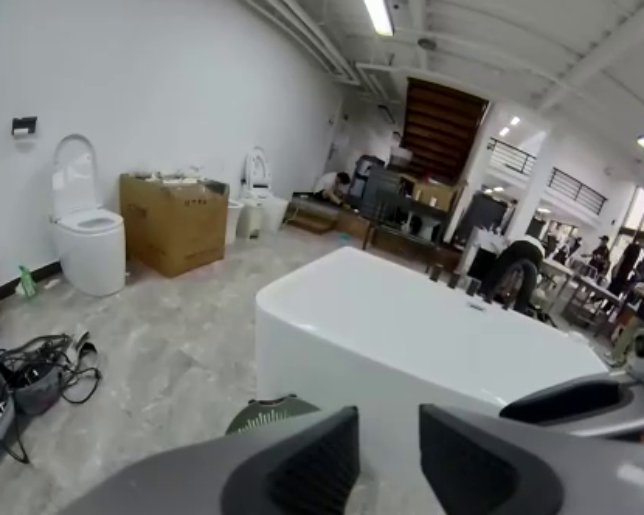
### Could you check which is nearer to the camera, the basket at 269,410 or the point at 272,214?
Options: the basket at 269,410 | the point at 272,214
the basket at 269,410

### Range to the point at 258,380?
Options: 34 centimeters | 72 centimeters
72 centimeters

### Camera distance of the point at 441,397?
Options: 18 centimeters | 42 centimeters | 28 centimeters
42 centimeters

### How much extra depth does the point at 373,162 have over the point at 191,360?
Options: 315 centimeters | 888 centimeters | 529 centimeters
315 centimeters

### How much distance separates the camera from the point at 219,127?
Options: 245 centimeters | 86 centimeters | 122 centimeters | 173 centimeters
245 centimeters

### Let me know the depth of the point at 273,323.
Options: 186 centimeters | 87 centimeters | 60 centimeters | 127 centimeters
60 centimeters

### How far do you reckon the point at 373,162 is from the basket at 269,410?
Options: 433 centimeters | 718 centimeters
433 centimeters

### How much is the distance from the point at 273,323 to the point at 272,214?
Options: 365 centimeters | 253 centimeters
253 centimeters

